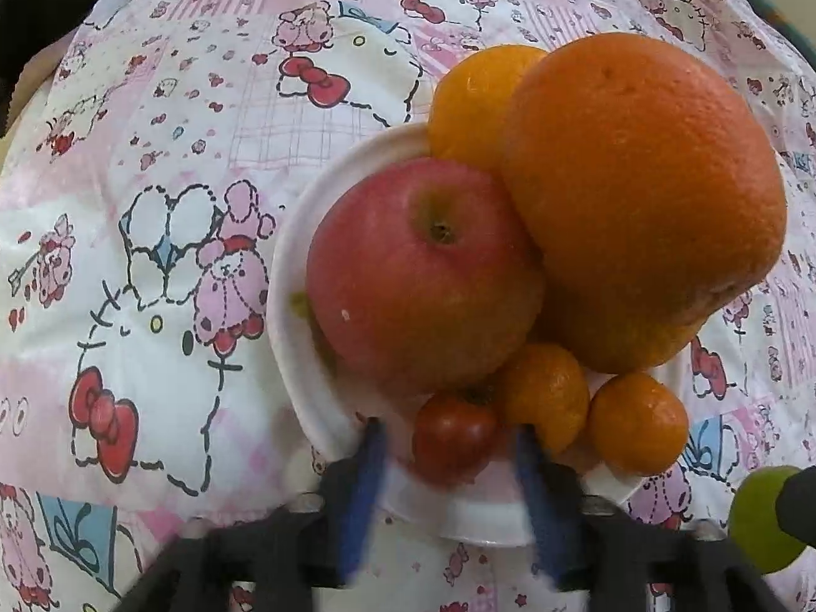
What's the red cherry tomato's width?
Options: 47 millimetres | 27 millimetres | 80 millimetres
27 millimetres
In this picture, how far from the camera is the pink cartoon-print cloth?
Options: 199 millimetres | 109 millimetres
109 millimetres
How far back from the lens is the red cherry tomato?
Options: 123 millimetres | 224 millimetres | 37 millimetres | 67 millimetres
123 millimetres
